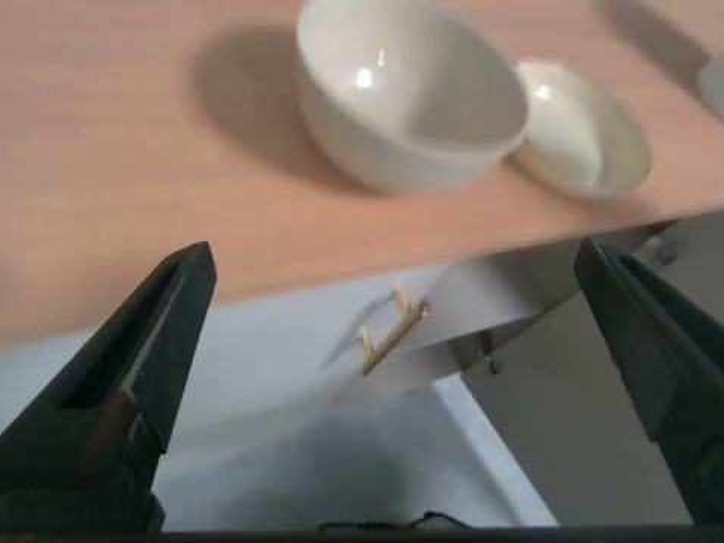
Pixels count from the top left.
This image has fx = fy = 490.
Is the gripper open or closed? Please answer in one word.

Open

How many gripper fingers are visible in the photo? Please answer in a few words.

Two gripper fingers

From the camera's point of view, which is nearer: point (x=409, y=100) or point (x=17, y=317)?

point (x=17, y=317)

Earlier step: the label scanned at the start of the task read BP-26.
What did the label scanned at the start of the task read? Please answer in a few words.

BP-26

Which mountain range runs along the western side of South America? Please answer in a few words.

The Andes

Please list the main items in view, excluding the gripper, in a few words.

Bowl, shallow dish, wooden surface, cabinet, handle

